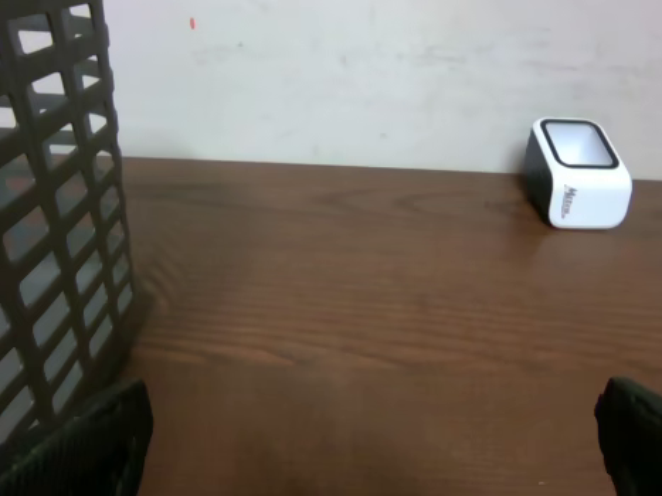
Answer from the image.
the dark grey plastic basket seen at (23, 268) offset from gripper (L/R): left 14cm
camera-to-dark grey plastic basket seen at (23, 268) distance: 19cm
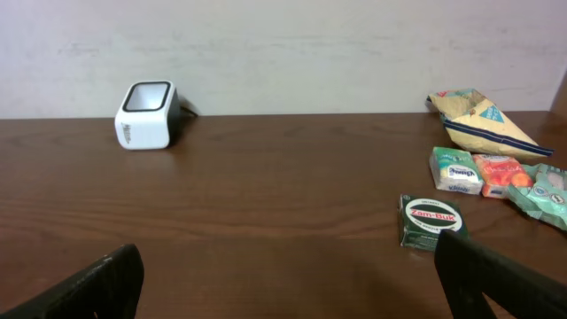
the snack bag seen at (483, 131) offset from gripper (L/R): right 28cm
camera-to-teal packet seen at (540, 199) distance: 33cm
